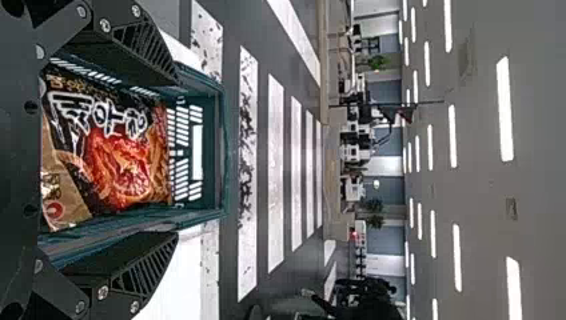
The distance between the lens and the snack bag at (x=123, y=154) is 0.37 meters.
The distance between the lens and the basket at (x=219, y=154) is 0.45 meters.
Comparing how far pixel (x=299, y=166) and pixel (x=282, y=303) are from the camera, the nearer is pixel (x=282, y=303).
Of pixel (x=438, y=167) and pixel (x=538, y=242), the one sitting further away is pixel (x=438, y=167).
